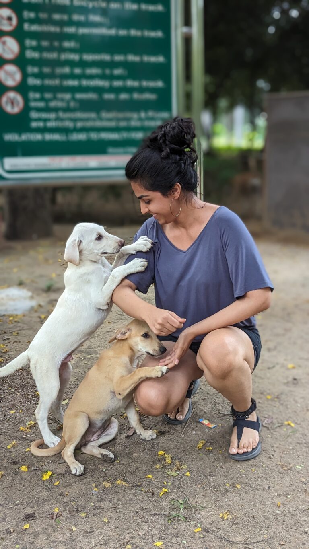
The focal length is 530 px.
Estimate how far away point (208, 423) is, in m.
2.998
